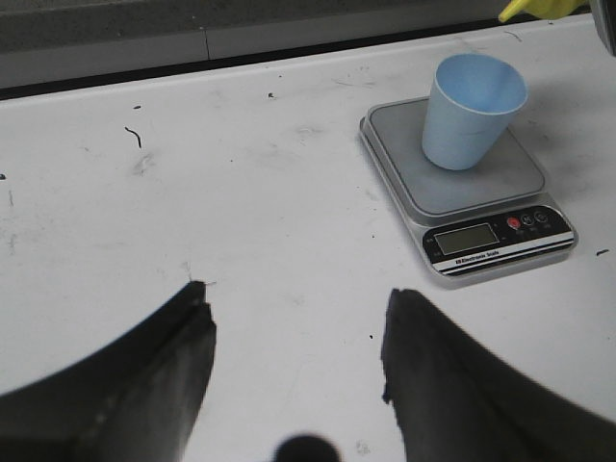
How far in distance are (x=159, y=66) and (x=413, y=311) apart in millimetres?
526

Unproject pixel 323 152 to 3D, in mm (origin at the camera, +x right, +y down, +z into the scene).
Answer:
(16, -60, 497)

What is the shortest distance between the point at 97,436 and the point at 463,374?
0.057 metres

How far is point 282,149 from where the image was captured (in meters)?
0.495

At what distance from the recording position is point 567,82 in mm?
593

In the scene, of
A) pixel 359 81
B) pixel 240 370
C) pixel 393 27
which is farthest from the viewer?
pixel 393 27

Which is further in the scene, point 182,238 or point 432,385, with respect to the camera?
point 182,238

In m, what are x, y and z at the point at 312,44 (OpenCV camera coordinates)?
(0.004, -0.206, 0.592)

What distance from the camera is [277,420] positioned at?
0.340 metres

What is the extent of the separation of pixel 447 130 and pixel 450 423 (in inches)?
13.50

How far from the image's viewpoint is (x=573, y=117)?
1.817 feet

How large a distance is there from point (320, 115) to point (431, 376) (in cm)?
45.9

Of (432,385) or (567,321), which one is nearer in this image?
(432,385)

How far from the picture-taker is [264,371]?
360 mm

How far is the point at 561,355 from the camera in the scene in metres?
0.381

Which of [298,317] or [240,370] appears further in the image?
[298,317]

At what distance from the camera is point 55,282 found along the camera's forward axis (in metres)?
0.392

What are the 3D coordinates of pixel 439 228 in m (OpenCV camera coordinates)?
(0.116, 0.017, 0.419)

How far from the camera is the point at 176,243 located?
422 millimetres

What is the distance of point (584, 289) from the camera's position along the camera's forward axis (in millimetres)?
418

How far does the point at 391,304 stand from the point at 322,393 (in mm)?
258

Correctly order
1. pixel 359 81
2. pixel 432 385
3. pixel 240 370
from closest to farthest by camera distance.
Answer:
pixel 432 385 < pixel 240 370 < pixel 359 81

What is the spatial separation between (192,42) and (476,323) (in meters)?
0.417
